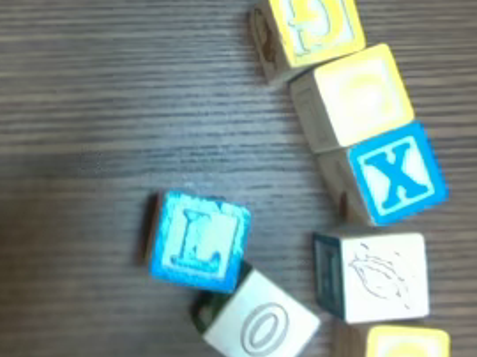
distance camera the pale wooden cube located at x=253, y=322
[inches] 7.6
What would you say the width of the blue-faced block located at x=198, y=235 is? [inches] 1.2
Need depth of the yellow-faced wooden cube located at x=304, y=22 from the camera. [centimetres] 19.9
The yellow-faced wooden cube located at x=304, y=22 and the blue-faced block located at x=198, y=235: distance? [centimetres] 8.3
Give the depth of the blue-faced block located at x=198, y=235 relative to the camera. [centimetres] 19.3
